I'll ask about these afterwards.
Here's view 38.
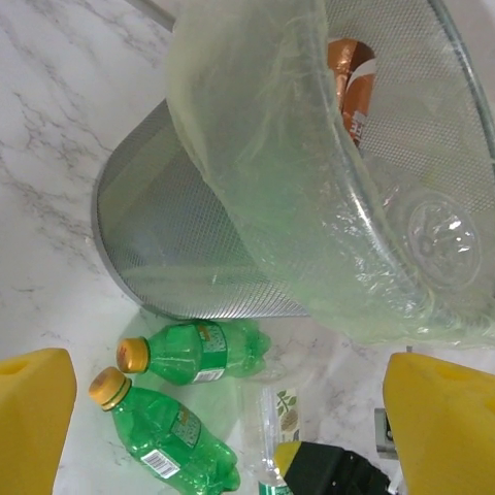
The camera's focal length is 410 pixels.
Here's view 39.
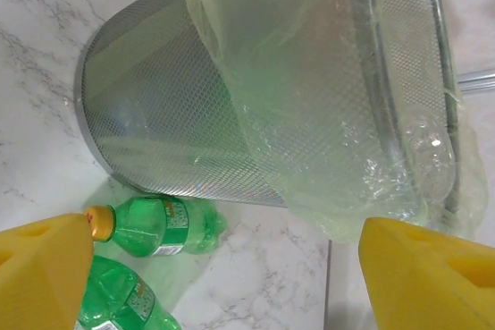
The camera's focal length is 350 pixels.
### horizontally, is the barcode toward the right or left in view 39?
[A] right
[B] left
B

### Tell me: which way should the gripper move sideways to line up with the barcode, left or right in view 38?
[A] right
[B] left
B

